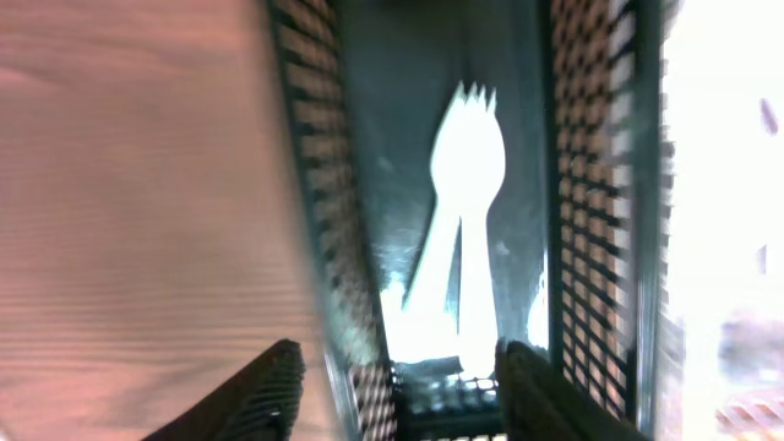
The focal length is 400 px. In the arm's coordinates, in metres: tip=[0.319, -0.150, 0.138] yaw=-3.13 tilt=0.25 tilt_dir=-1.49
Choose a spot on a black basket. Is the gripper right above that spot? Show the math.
Black basket: pixel (581, 43)
Spot straight below the gripper: (397, 228)
Error right in the image ≈ 0.080 m
Error up in the image ≈ 0.095 m
Image right, in the arm's axes = (cos(yaw), sin(yaw)) = (cos(-3.13), sin(-3.13)) = (-1.000, -0.012)
Image up, in the arm's axes = (-sin(yaw), cos(yaw)) = (0.012, -1.000)
Move = error right * image right + error up * image up = 0.080 * (-1.000, -0.012) + 0.095 * (0.012, -1.000) = (-0.079, -0.096) m
Goal = tip + move = (0.319, -0.150) + (-0.079, -0.096) = (0.240, -0.246) m
Length of the move = sqrt((-0.079)^2 + (-0.096)^2) = 0.124 m
Lined up (within 0.02 m)? 0.124 >= 0.02, so no
